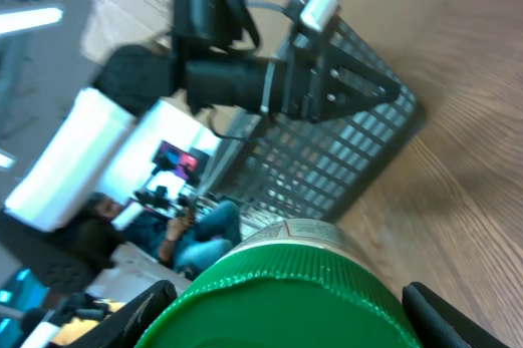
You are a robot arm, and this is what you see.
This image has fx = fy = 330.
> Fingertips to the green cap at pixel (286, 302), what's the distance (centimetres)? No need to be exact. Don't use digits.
three centimetres
